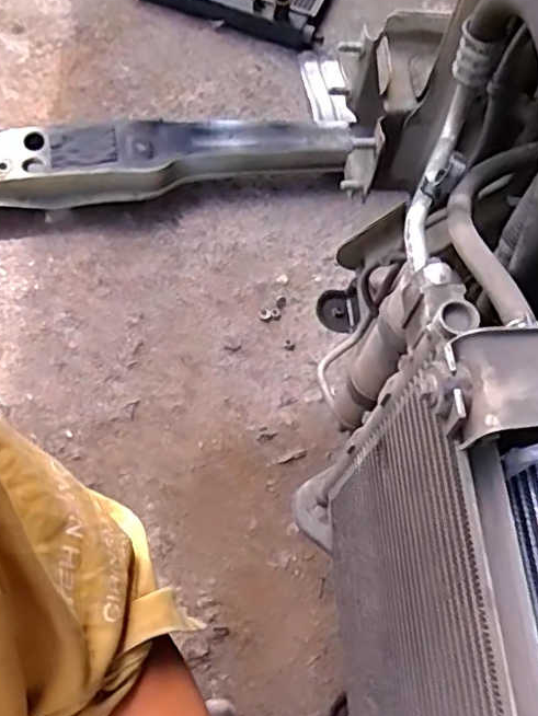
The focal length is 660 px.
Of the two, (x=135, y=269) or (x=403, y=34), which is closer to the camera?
(x=403, y=34)

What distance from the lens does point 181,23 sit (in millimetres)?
1332

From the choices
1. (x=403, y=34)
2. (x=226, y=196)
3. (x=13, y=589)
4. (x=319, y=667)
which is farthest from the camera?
(x=226, y=196)

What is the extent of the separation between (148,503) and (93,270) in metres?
0.385

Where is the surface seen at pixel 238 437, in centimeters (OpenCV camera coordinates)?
(-4.5, 11.4, 93.5)

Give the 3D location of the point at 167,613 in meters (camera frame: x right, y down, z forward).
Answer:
(-0.049, 0.124, 0.314)

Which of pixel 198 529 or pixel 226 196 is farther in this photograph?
pixel 226 196

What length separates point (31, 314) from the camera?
3.268 feet

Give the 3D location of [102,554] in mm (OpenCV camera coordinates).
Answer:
(-73, 86, 284)

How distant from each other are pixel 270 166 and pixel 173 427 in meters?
0.488

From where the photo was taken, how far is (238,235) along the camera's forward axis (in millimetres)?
1100

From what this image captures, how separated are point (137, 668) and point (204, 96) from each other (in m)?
1.153

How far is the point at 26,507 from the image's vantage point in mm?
257

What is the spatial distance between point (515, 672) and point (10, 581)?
200 mm

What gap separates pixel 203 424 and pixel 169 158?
1.459 ft

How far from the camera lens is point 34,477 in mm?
263

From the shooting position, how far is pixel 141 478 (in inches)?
35.16

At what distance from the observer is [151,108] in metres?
1.253

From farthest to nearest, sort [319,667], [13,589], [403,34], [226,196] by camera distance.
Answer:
[226,196]
[319,667]
[403,34]
[13,589]

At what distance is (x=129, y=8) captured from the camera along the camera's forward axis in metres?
1.353

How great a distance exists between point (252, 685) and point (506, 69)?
2.339ft

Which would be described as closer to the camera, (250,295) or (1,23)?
(250,295)

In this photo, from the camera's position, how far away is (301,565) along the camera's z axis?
86.3 centimetres
